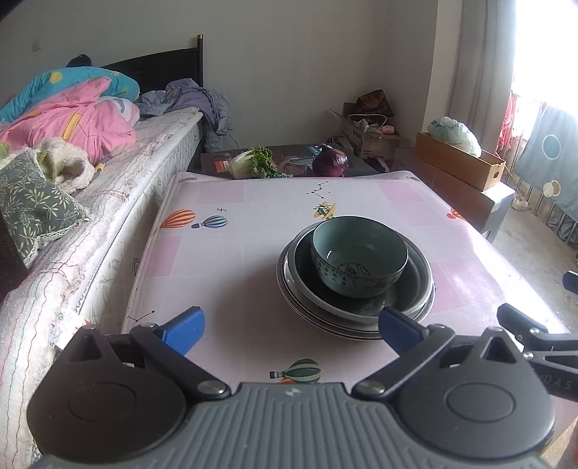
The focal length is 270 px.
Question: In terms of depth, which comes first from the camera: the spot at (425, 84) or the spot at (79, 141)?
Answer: The spot at (79, 141)

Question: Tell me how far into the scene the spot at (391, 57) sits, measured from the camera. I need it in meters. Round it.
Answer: 1.5 metres

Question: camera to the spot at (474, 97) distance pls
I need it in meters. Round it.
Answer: 1.2 metres

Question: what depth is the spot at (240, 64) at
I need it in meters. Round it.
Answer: 1.5 metres

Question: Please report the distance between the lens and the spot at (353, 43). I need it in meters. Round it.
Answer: 1.5 metres

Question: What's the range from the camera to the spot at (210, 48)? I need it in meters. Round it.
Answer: 1.4 metres

